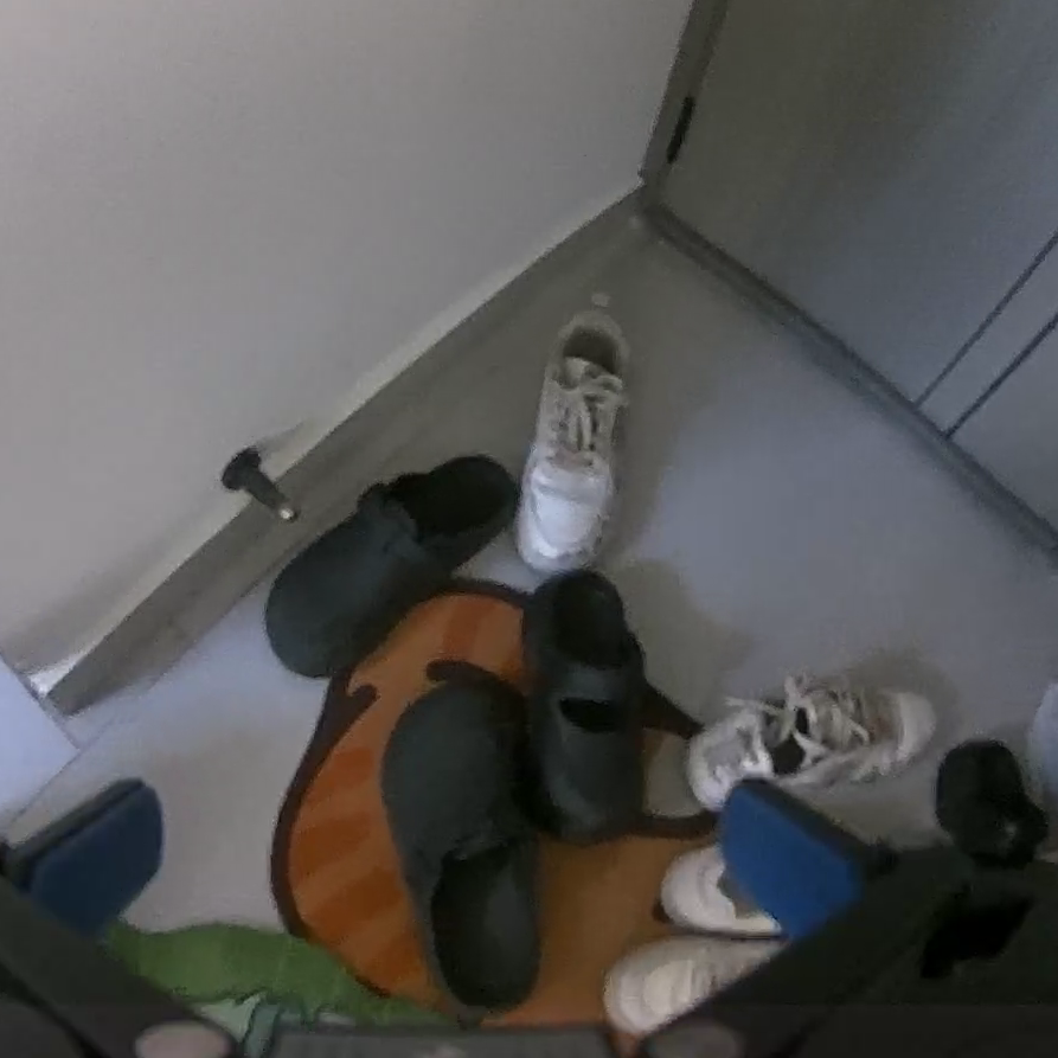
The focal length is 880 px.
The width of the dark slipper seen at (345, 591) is 10.2 cm.
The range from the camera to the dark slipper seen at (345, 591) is 78.3 cm.
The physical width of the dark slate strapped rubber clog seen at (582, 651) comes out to 10.1 cm.
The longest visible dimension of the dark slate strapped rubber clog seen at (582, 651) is 25.3 cm.
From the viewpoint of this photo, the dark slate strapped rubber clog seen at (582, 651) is 76.9 cm away.
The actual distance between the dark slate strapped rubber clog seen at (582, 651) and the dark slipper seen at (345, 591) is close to 21.8 cm.
